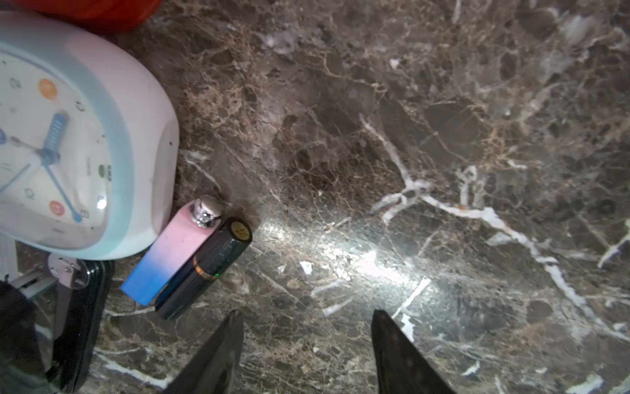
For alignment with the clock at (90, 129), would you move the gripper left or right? Left.
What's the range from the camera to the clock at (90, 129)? 3.6 in.
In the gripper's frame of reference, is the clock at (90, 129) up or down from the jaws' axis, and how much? Up: 2.8 in.
